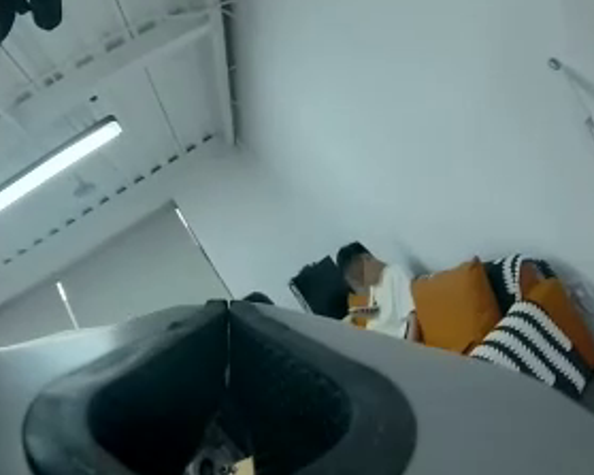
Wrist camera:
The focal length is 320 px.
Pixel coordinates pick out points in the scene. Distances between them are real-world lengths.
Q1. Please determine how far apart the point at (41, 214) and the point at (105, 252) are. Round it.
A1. About 3 ft.

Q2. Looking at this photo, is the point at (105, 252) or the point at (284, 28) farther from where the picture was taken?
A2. The point at (105, 252).

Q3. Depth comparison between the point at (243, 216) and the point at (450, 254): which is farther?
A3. The point at (243, 216).

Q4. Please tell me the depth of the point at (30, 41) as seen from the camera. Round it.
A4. About 4 ft.

